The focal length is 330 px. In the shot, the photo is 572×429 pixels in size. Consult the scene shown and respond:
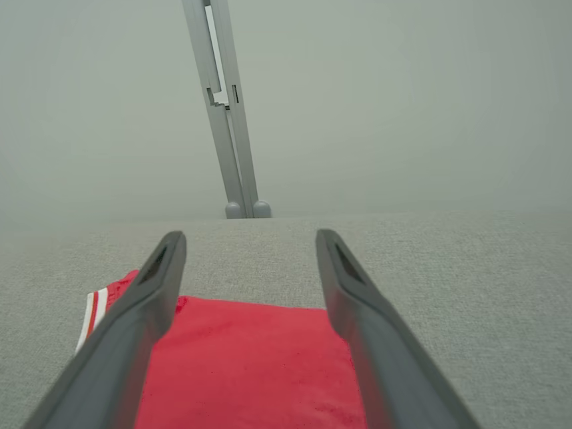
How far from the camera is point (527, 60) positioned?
59.1 cm

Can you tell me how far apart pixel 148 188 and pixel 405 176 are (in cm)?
58.6

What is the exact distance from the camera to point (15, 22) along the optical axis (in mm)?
600

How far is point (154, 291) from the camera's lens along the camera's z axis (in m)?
0.078

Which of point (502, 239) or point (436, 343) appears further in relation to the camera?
point (502, 239)

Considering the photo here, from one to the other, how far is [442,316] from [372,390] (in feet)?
0.773

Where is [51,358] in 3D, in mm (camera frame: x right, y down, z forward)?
(-203, 126, 256)

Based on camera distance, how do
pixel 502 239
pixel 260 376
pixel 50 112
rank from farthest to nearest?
pixel 50 112
pixel 502 239
pixel 260 376

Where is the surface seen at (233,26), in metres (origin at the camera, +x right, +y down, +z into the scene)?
(-0.096, -0.347, 0.591)

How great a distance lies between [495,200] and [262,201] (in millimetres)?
479

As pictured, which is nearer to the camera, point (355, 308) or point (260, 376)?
point (355, 308)

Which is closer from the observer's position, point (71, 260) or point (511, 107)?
point (71, 260)

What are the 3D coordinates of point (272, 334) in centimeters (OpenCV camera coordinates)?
(-1.0, 8.4, 23.0)

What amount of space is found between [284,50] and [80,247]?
485 millimetres

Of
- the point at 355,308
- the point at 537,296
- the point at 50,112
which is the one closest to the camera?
the point at 355,308

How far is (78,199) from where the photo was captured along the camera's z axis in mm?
813

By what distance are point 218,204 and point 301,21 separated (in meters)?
0.420

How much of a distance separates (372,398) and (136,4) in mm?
734

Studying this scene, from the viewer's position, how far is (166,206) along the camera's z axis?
79.7cm

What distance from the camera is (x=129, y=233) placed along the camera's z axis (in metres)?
0.448

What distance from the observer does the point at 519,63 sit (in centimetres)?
59.5

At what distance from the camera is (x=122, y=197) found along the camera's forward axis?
0.796m

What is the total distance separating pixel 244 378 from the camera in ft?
0.659
